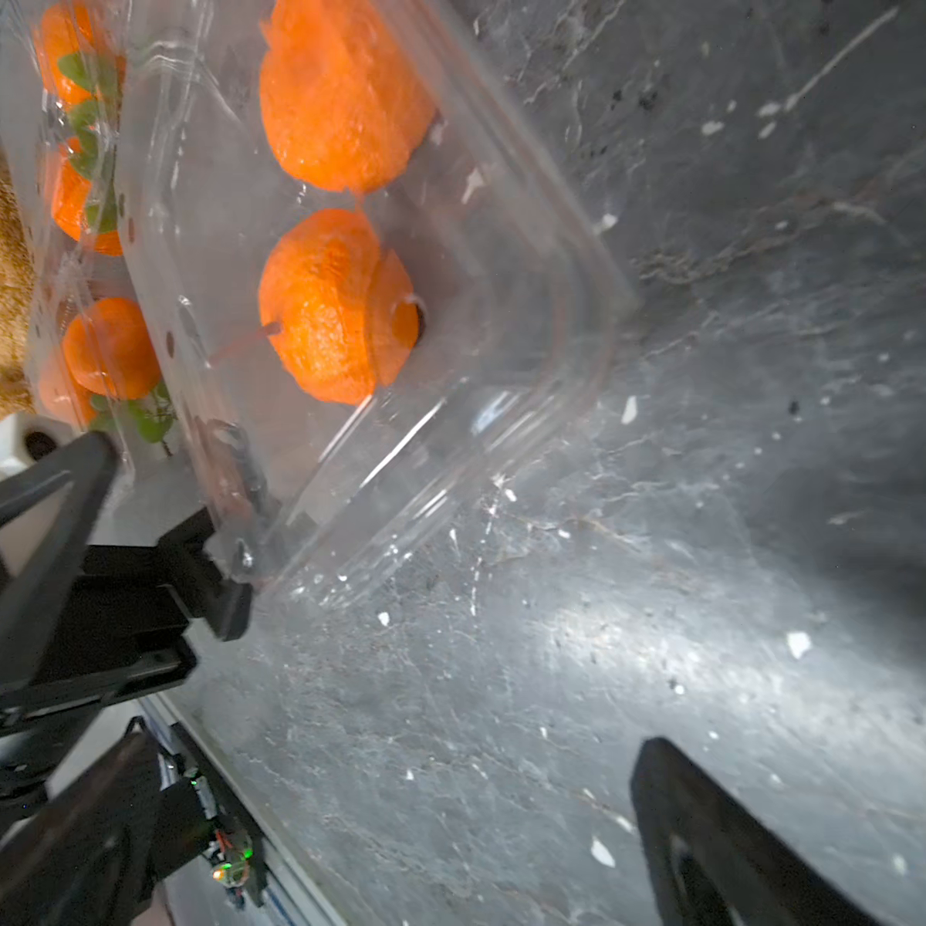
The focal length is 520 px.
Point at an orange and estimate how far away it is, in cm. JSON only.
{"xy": [344, 98], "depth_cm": 15.4}
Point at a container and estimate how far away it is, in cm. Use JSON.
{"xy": [421, 451], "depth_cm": 19.9}
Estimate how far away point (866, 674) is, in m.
0.109
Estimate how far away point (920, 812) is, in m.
0.106
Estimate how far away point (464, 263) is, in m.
0.169
